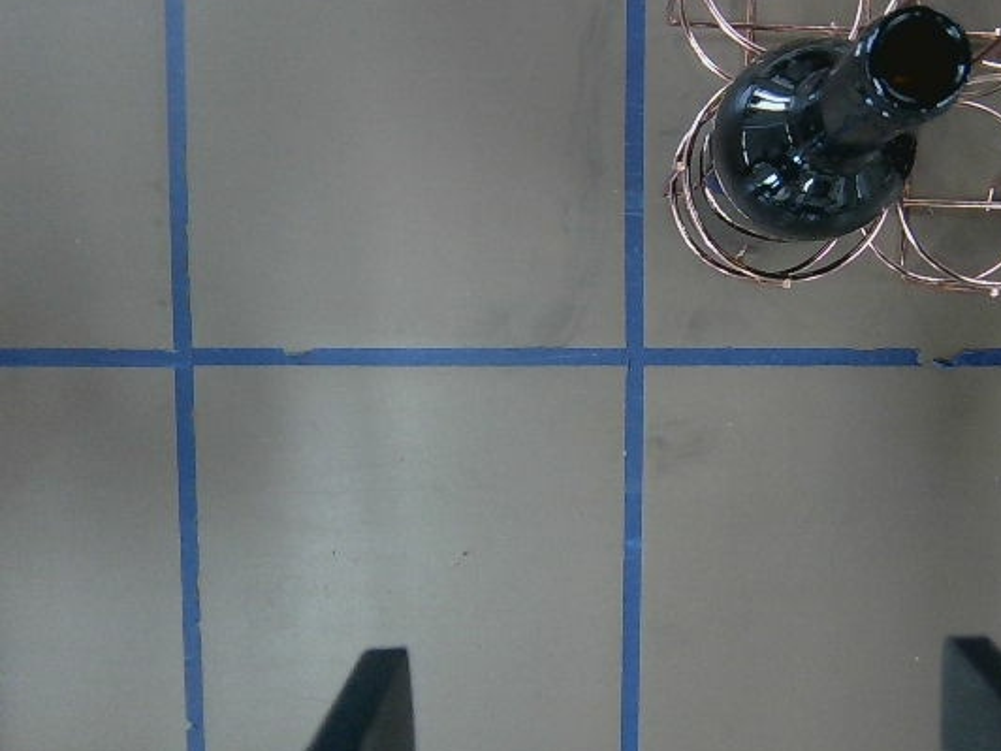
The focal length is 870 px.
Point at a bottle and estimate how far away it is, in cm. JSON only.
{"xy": [813, 142], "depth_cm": 27.3}
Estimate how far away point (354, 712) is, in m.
0.122
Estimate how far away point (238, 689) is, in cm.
48.5
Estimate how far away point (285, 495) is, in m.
0.477
